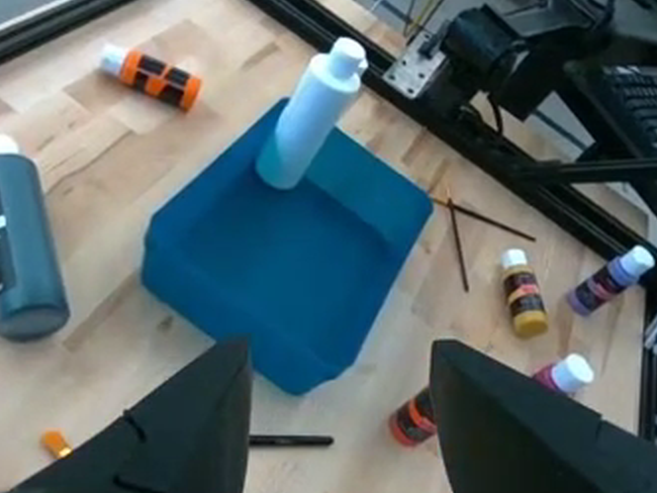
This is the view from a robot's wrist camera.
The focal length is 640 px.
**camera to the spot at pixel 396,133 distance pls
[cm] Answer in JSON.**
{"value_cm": 79.6}

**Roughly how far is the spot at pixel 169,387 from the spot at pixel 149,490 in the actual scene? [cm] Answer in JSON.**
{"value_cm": 2.6}

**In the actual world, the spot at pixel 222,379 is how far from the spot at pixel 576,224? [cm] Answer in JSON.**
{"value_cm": 81.0}

